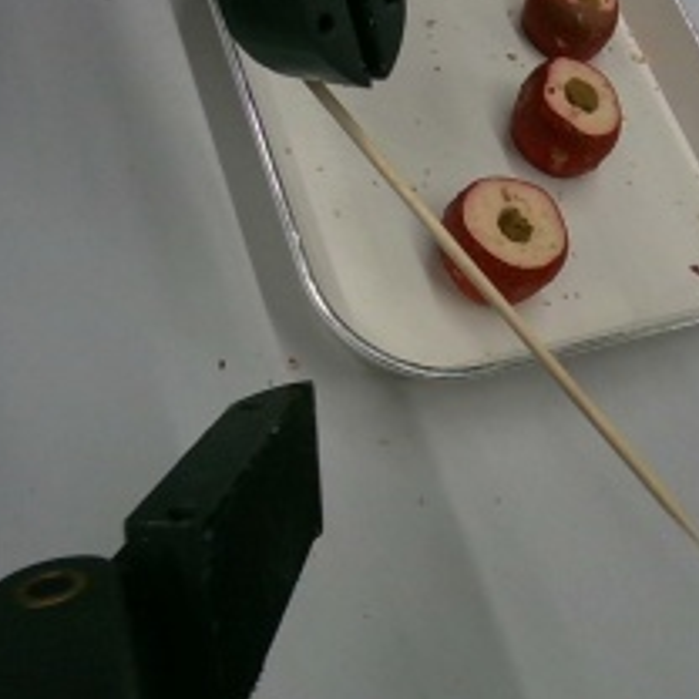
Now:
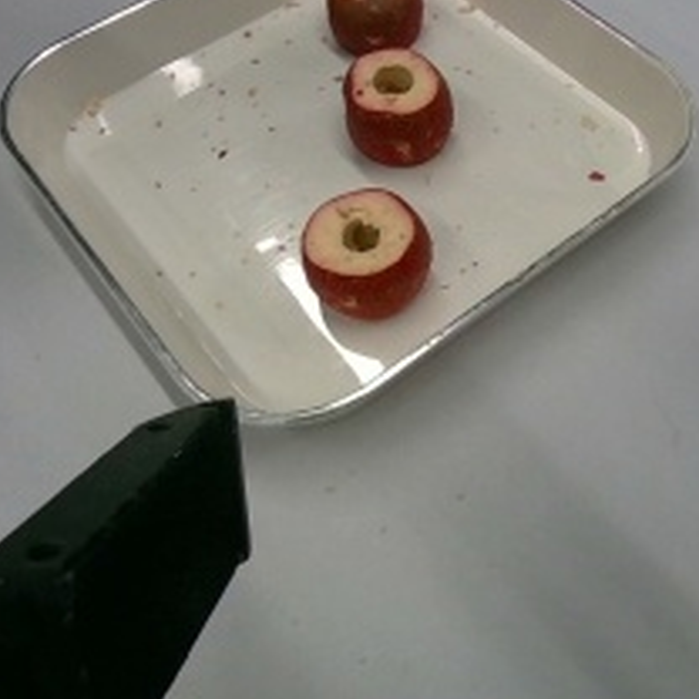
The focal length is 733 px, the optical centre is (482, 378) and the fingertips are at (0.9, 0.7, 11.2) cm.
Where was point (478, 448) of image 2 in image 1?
[528, 463]
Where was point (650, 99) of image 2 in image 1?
out of view
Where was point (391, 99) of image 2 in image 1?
[575, 111]
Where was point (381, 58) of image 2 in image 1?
[577, 69]
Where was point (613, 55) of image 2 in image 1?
out of view
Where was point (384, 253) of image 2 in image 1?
[533, 254]
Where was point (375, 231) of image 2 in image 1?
[527, 227]
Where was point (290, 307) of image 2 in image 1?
[403, 250]
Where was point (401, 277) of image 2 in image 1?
[534, 281]
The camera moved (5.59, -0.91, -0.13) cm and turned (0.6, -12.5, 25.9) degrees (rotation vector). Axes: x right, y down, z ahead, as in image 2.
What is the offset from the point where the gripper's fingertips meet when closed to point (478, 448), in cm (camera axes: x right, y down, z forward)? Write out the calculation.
Same point in image 1: (528, 463)
Lens distortion: small
With the camera's turn undone = (528, 463) rotated by (-0.6, 12.5, -25.9) degrees = (724, 408)
Parallax in x = 724 - 478 = 246 px
Pixels from centre = 724 - 482 = 242 px
Depth = (focal length * move right - pixels from centre * move ahead) / parallax = (733 * 5.59 - 242 * (-0.13)) / 246 = (4097.47 - (-31.46)) / 246 = 4128.93 / 246 = 16.8 cm
Right of the camera = (x - centre x) * depth / focal length = (478 - 482) * 16.8 / 733 = -0.1 cm
Down from the camera = (y - centre y) * depth / focal length = (448 - 378) * 16.8 / 733 = 1.6 cm
Offset = (right, down, depth) - fingertips = (-0.1, 1.6, 16.8) - (0.9, 0.7, 11.2) = (-1.0, 0.9, 5.6) cm
Would closing now pinch that exact spot? no
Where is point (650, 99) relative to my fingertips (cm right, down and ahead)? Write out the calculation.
Same point in image 1: out of view, so can't triangulate
Estimated depth: about 20.4 cm
Right of the camera = (x - centre x) * depth / focal length = (650 - 482) * 20.4 / 733 = 4.7 cm
Down from the camera = (y - centre y) * depth / focal length = (99 - 378) * 20.4 / 733 = -7.8 cm
Offset = (right, down, depth) - fingertips = (4.7, -7.8, 20.4) - (0.9, 0.7, 11.2) = (3.8, -8.5, 9.2) cm
Would closing now pinch that exact spot? no
